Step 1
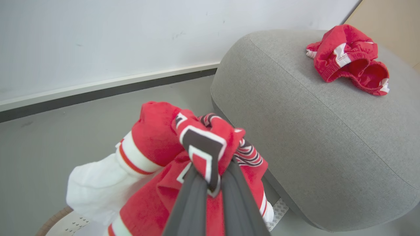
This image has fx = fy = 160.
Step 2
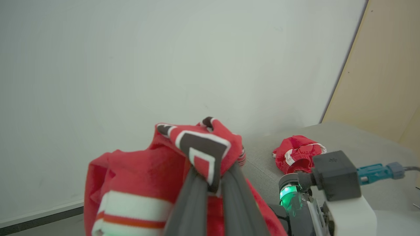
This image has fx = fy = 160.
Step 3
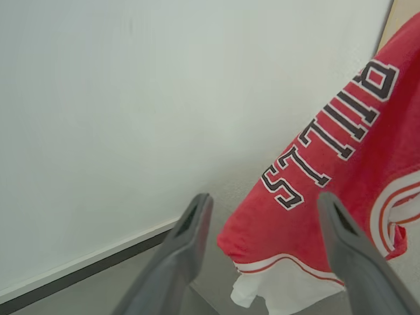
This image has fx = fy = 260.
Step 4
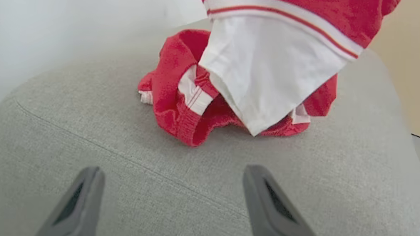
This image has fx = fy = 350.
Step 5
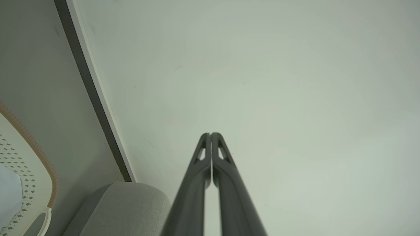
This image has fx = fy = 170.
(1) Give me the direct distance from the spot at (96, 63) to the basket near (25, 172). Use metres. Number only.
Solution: 0.411
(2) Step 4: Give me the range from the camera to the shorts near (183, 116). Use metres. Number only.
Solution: 0.342
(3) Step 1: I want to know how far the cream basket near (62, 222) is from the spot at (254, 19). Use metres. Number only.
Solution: 0.892
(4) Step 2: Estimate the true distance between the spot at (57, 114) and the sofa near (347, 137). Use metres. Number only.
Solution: 1.182
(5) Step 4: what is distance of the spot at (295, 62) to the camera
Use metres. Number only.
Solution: 0.329
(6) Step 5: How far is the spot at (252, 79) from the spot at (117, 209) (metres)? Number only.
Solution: 0.661
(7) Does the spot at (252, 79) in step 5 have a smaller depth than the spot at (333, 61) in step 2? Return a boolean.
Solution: true
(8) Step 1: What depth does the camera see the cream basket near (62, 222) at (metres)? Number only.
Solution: 0.247
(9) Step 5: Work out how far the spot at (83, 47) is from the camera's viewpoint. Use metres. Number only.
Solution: 0.563
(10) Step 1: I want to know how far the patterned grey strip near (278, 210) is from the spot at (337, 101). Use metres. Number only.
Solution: 0.377
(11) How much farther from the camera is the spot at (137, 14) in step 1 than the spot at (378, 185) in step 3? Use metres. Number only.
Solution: 0.245
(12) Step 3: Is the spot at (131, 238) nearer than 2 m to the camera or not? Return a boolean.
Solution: true
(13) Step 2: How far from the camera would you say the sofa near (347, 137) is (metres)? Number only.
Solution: 0.762
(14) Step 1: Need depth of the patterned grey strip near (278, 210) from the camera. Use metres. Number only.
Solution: 0.511
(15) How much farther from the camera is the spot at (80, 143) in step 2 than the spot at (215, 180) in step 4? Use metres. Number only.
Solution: 0.192
